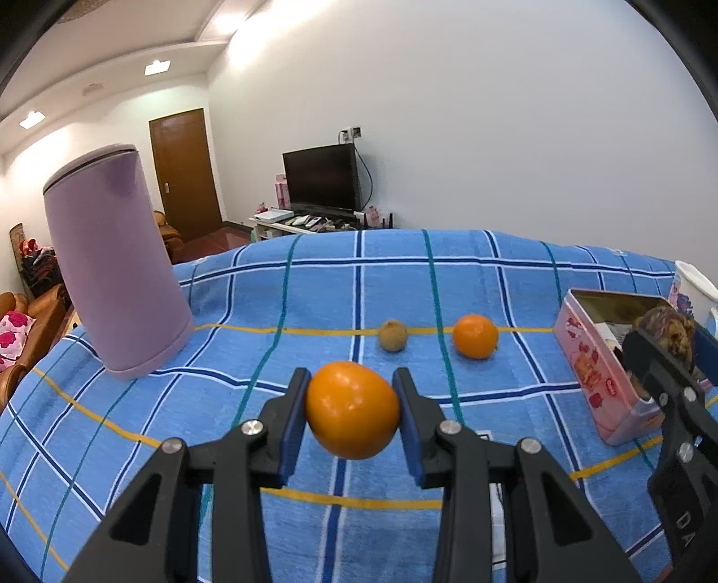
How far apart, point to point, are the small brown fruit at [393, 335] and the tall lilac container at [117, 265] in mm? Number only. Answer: 264
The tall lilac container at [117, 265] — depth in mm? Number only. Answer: 184
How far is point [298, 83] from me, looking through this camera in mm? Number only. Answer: 1618
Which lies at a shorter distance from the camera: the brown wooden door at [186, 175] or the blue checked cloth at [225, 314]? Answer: blue checked cloth
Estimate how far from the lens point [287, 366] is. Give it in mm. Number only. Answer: 227
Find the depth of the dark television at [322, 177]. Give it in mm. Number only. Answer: 1709
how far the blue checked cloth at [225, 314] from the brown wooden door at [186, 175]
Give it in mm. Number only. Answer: 4175
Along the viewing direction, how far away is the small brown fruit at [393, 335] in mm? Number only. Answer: 231
